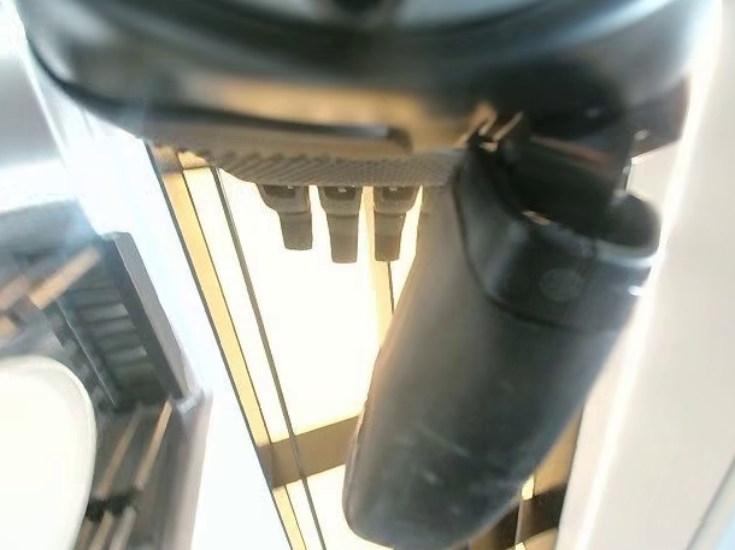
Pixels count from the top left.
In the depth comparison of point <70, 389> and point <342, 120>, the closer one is point <342, 120>.
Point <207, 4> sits 1.7 in from the camera.
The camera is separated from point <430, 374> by 2.4 in.
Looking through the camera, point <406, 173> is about 2.8 in away.
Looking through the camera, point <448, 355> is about 2.2 in away.
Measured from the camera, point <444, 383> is 2.3 in away.
